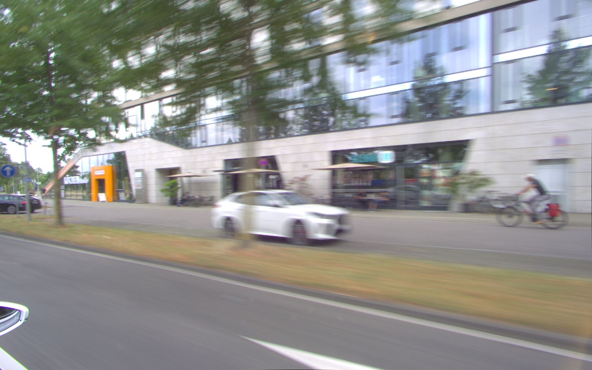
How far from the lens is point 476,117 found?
51.7ft

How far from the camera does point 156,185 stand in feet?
100

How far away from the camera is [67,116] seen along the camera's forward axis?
11.1 m

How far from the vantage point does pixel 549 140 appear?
46.5ft

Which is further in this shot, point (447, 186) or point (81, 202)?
point (81, 202)

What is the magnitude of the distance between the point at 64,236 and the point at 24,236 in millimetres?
2533

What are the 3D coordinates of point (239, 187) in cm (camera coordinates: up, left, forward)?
(30, 488, 2571)

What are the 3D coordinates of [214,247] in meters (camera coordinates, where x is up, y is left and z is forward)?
(-1.38, 2.08, 7.69)

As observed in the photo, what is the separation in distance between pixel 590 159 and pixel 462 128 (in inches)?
210

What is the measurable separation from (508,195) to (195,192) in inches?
918

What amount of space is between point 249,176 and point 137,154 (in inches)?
1179

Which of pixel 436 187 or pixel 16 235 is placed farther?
pixel 436 187

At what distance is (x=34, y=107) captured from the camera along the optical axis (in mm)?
12772

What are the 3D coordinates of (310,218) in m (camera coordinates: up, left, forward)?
(-0.72, -0.38, 8.24)

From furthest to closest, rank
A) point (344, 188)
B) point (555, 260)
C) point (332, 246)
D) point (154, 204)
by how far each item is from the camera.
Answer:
point (154, 204), point (344, 188), point (332, 246), point (555, 260)

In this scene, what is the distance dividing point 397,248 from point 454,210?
10.2 m

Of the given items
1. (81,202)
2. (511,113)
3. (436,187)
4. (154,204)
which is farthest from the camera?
(81,202)

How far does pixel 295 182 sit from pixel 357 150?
16.3ft

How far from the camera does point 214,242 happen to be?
8.49m

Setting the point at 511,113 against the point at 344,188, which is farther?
the point at 344,188

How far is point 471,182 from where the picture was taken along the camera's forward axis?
47.4ft

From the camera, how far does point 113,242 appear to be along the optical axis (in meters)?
8.40

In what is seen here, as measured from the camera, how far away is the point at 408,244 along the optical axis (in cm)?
867
